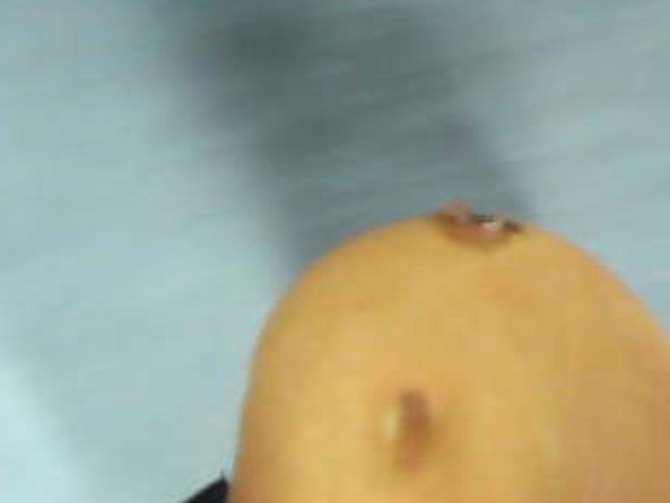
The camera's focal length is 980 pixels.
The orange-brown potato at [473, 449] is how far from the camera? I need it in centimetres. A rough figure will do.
9 cm.
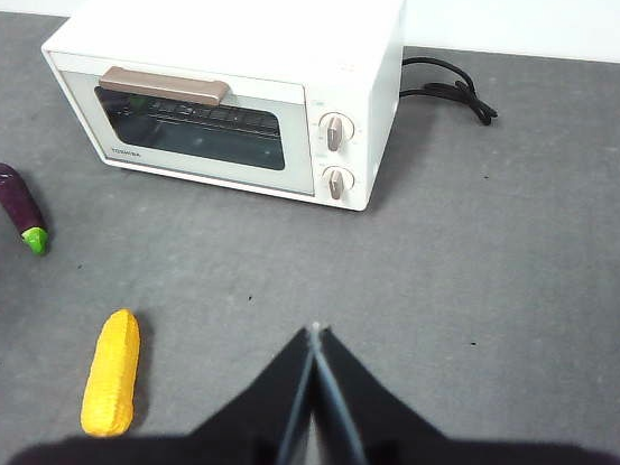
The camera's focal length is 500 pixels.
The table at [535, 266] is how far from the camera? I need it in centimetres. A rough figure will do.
58 cm.
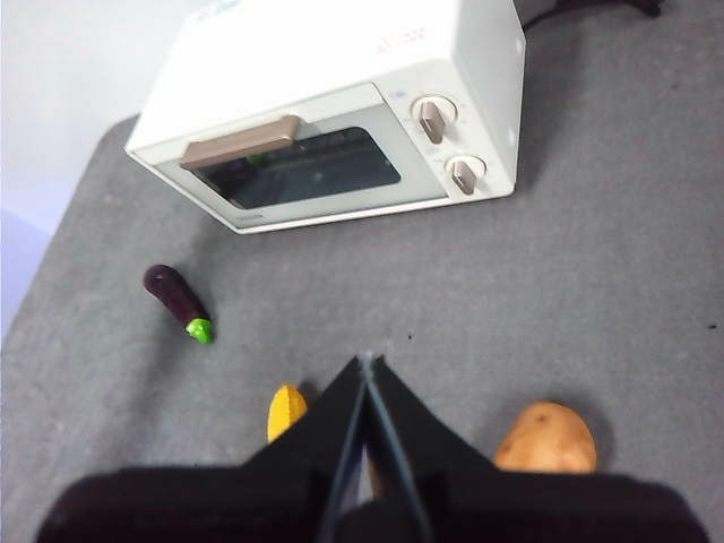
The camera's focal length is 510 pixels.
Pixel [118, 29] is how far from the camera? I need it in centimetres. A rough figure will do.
88 cm.
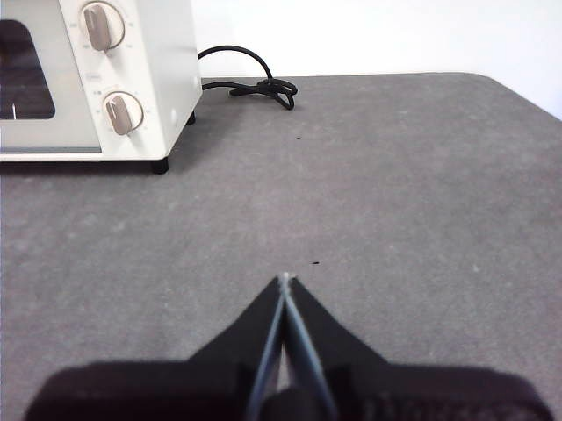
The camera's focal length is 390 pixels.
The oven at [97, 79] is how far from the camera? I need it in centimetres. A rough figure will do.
36 cm.
